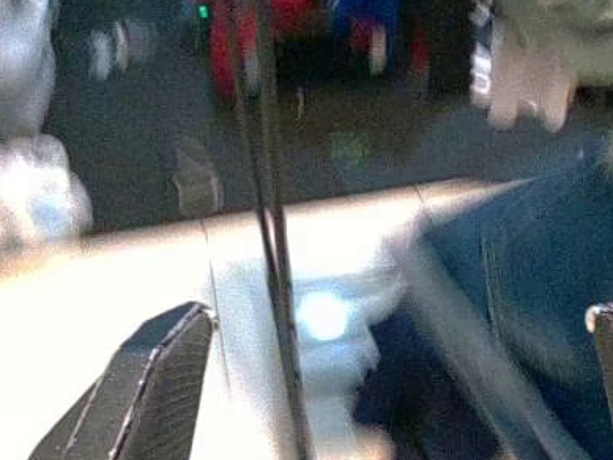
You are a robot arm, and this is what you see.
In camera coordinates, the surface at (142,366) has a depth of 8.8 centimeters.
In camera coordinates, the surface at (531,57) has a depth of 78.1 centimeters.
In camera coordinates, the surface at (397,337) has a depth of 95.2 centimeters.
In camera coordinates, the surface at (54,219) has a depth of 131.3 centimeters.
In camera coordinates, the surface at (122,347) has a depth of 9.4 centimeters.
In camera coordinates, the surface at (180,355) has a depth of 9.8 centimeters.
